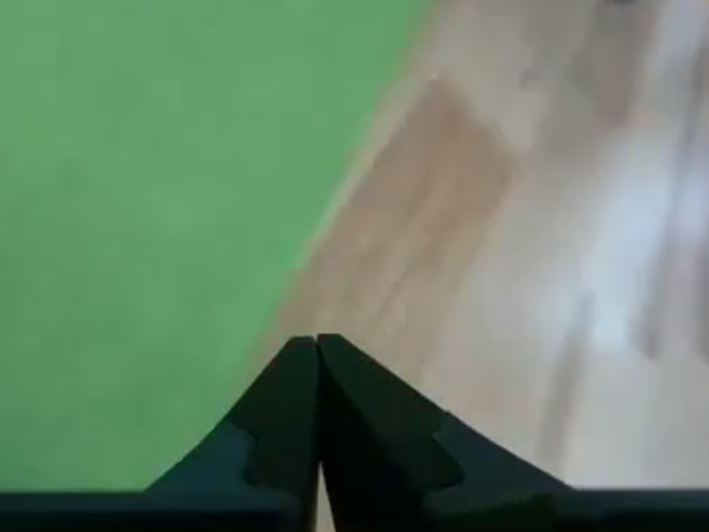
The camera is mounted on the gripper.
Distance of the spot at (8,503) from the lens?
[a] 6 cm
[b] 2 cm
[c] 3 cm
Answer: c
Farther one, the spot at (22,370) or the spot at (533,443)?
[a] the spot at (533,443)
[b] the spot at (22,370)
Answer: a
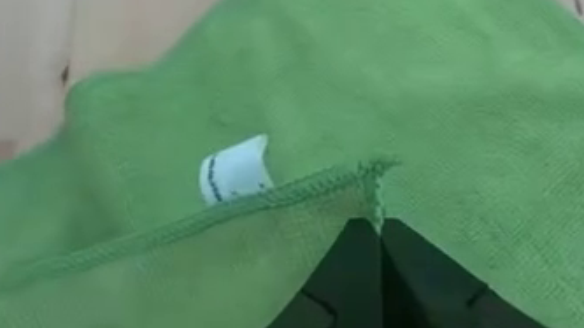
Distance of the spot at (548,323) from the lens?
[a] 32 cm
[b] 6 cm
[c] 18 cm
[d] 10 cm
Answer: c
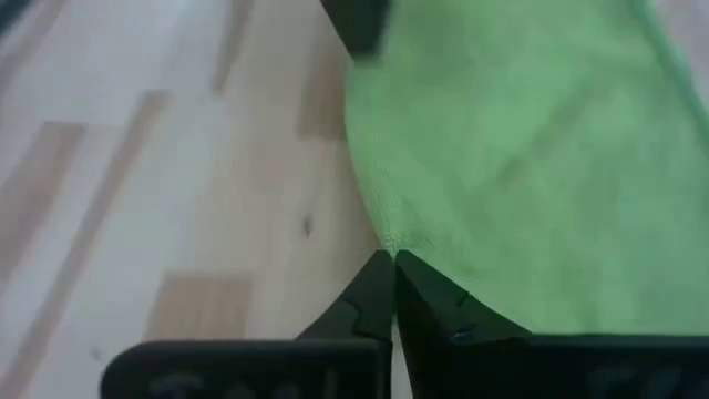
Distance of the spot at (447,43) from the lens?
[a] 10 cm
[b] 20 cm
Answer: b
